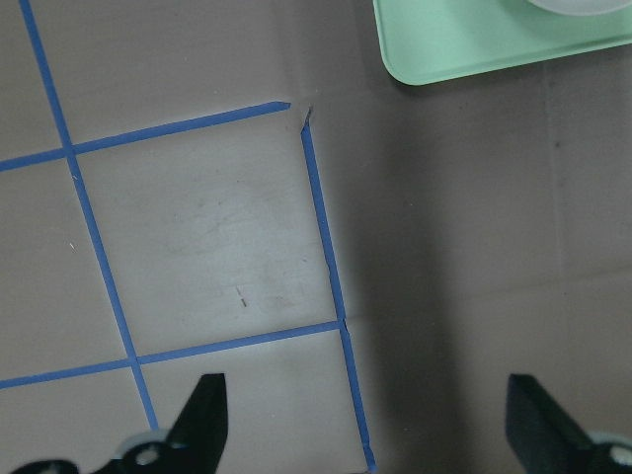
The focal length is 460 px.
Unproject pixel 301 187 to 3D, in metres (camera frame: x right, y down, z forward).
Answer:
(-0.023, -0.051, 0.479)

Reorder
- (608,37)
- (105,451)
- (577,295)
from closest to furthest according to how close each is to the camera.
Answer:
(608,37) → (577,295) → (105,451)

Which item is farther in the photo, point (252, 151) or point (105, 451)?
point (105, 451)

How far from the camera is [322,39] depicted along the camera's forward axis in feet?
1.463

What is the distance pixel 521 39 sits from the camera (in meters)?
0.441

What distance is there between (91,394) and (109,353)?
0.060 meters

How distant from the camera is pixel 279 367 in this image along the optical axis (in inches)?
20.71

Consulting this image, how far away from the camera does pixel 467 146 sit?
1.531ft

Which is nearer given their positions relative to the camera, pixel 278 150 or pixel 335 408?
pixel 278 150

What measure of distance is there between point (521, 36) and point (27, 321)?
0.603m

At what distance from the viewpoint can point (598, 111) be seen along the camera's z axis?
1.498 ft

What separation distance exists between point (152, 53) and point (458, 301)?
406 mm

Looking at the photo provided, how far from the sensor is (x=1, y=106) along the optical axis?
46.5cm

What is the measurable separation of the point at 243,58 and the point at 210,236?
183mm

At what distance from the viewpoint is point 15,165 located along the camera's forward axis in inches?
18.82

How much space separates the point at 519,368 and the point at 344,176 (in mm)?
296

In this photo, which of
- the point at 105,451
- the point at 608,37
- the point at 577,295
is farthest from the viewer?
the point at 105,451

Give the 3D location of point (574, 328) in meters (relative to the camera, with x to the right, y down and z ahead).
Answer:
(0.277, 0.102, 0.510)

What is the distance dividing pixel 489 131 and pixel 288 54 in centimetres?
21.3

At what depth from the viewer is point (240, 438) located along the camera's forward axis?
21.58 inches

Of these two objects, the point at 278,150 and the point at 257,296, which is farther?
the point at 257,296

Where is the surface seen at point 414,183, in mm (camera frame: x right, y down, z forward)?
(93, -55, 476)

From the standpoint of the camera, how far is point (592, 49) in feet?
1.446
